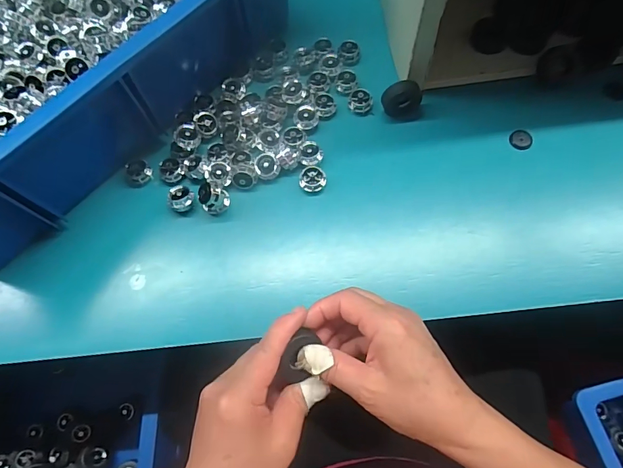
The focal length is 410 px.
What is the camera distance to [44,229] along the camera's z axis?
0.37 metres

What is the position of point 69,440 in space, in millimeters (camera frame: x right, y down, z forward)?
(-315, 269, 530)

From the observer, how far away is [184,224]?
1.262ft

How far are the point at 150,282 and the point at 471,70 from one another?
389 mm

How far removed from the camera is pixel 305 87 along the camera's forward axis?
430 millimetres

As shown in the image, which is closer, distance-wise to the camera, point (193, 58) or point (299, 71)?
point (193, 58)

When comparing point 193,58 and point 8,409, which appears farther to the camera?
point 8,409

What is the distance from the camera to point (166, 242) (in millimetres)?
378

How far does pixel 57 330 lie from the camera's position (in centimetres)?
35.6

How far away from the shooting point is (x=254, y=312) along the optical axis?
352mm

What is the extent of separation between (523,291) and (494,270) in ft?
0.09

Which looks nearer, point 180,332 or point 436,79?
point 180,332

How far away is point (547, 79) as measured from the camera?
0.43 metres

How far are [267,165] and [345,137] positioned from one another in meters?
0.09

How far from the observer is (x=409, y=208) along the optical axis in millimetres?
382

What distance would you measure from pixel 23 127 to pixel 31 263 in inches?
5.63

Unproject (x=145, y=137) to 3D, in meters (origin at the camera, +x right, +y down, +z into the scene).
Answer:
(-0.167, -0.097, 0.410)

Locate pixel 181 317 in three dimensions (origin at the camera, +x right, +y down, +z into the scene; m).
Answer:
(-0.110, 0.071, 0.346)

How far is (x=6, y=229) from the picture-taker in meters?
0.34

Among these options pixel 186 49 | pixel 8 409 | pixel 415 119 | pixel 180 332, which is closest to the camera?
pixel 180 332

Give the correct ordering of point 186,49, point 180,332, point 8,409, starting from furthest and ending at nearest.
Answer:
1. point 8,409
2. point 186,49
3. point 180,332

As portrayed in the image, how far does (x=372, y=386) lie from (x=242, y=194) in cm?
21.5
